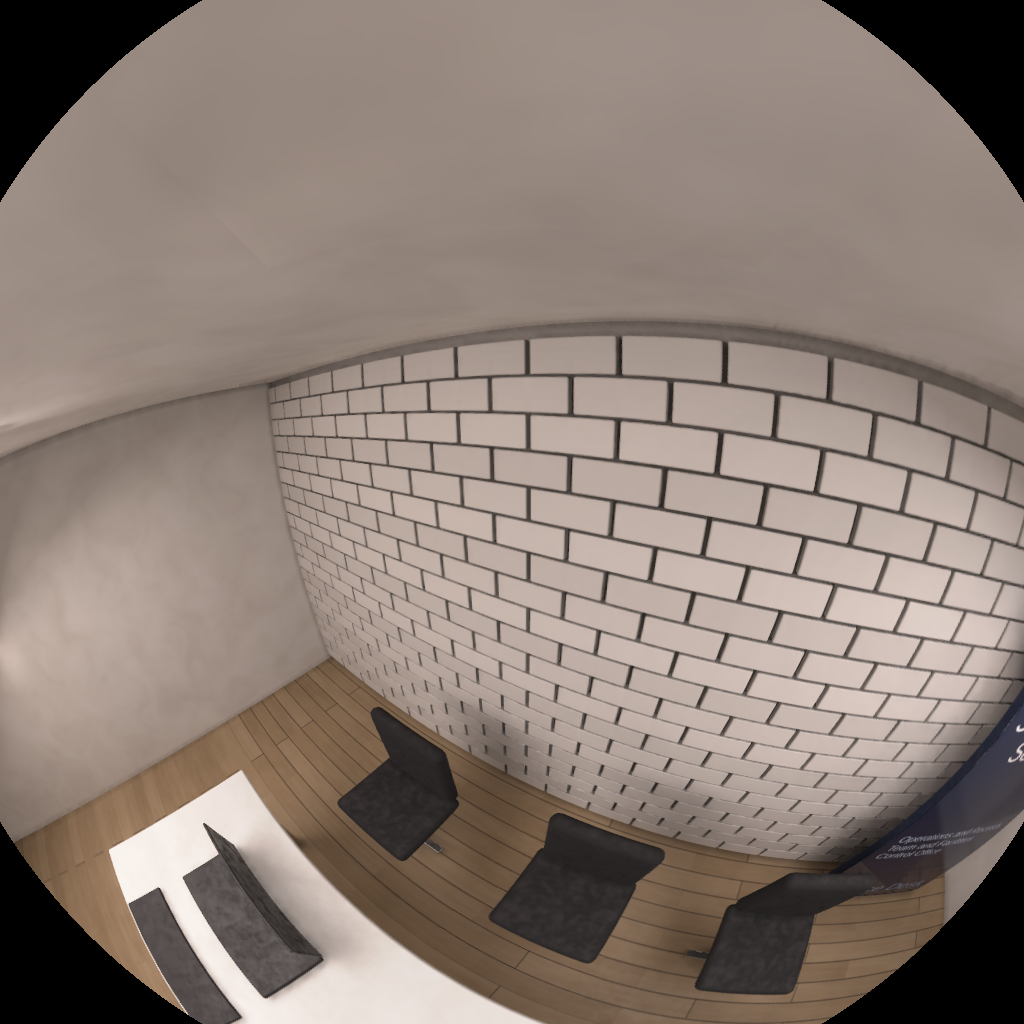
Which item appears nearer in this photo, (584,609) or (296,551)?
(584,609)

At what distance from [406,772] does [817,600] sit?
207.6 cm

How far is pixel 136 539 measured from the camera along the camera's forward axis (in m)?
1.505

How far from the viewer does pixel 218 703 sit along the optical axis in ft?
6.792

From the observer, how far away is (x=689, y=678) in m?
1.117

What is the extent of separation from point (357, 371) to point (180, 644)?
98.37 inches

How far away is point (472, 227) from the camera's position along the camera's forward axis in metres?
0.334

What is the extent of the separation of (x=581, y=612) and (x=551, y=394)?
0.784 metres

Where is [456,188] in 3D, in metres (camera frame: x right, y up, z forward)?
(-0.052, 0.303, 0.239)

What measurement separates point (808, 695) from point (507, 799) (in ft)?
6.408

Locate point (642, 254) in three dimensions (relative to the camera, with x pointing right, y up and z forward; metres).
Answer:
(0.185, 0.365, 0.398)

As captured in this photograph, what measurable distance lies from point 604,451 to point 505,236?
0.776 metres

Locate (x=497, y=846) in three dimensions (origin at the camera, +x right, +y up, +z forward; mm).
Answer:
(-89, -2046, 1534)

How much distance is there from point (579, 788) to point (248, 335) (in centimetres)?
256.1

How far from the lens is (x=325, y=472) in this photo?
2.017m

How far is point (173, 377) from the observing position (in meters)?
0.881

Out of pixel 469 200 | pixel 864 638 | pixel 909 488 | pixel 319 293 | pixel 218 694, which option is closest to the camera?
pixel 469 200

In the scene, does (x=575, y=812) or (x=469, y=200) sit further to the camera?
(x=575, y=812)

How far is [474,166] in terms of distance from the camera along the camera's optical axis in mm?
203

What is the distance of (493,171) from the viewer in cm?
21.2

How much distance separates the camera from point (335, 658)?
10.009 feet

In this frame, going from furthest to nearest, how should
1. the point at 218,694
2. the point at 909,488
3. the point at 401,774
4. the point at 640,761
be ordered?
1. the point at 218,694
2. the point at 401,774
3. the point at 640,761
4. the point at 909,488

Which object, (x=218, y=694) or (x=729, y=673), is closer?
(x=729, y=673)
